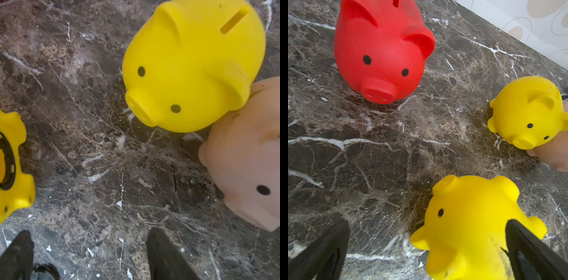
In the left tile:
Need the camera-distance difference: the spot at column 110, row 149 minus the spot at column 4, row 202.

10.7 cm

Need the camera-distance difference: the spot at column 103, row 103 minus the spot at column 205, row 79.

7.3 cm

Tell me the distance from the camera to the spot at column 118, row 81.

23.8 cm

Let me know whether the spot at column 2, row 51 is farther from the camera than 16 cm. Return a boolean.

True

How far away from the viewer does the spot at column 238, row 177 sit?

18.8 cm

